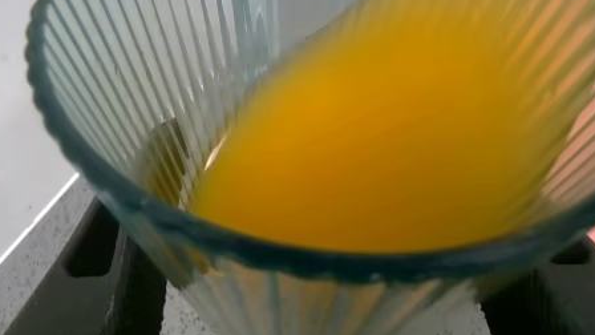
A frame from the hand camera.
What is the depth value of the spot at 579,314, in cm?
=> Somewhere near 6.9 cm.
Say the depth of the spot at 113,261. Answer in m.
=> It's roughly 0.076 m from the lens.
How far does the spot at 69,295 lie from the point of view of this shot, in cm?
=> The camera is 6.9 cm from the spot at 69,295.
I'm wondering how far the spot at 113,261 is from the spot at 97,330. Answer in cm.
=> That's roughly 1.4 cm.
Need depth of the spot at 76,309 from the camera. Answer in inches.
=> The depth is 2.7 in.
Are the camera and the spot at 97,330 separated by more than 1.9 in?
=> yes
